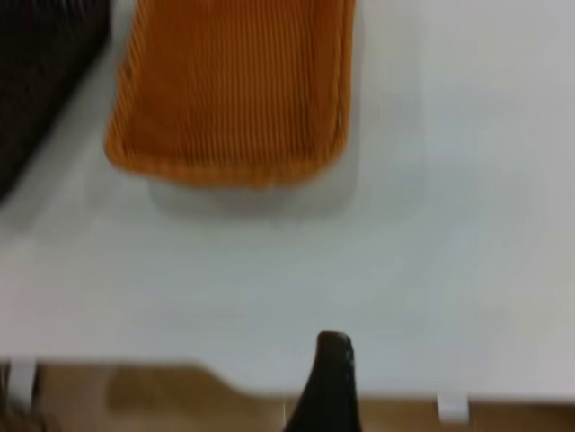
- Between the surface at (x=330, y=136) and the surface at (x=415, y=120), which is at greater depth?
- the surface at (x=415, y=120)
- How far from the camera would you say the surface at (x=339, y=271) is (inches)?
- 18.1 inches
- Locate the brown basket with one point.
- (x=234, y=89)
